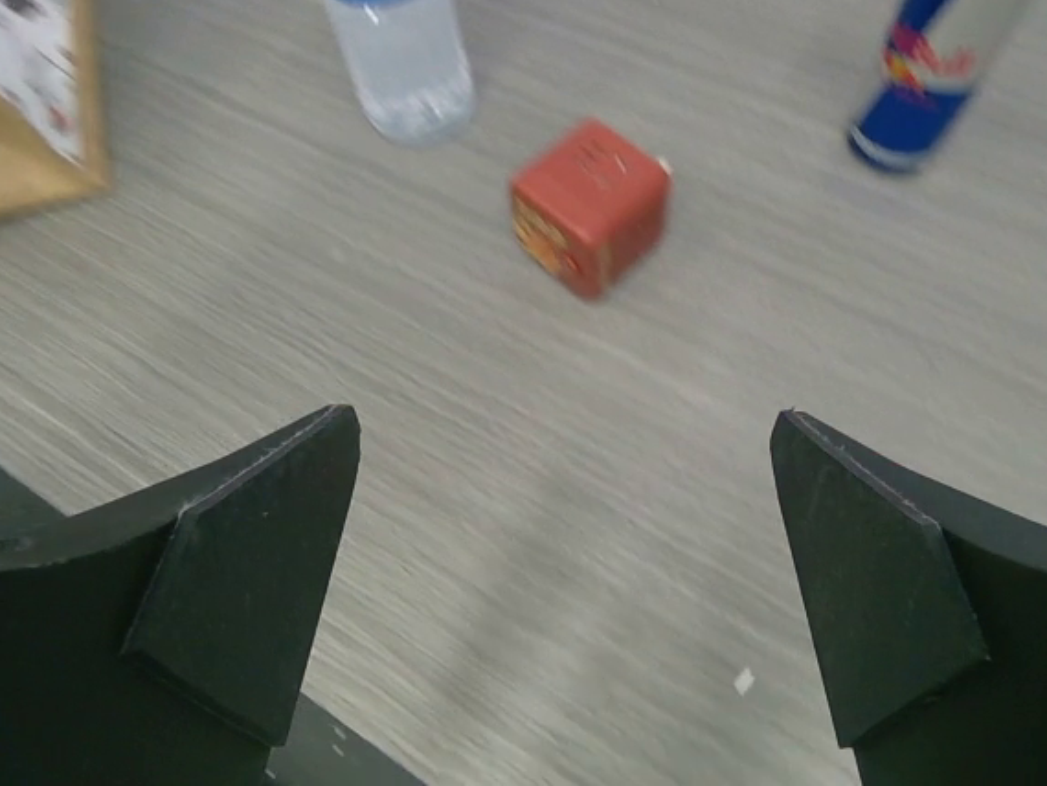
Operator: Test: the small reddish-brown box at pixel x=590, y=202 width greater than 9cm?
Robot: No
Operator: i need the depth for the small reddish-brown box at pixel x=590, y=202
No need to be exact. Reply in plain English.
Robot: About 32cm.
Operator: Next, the distance between the small reddish-brown box at pixel x=590, y=202 and the bag at pixel x=46, y=157. No need to be exact. Reply in plain English.
Robot: Somewhere around 29cm.
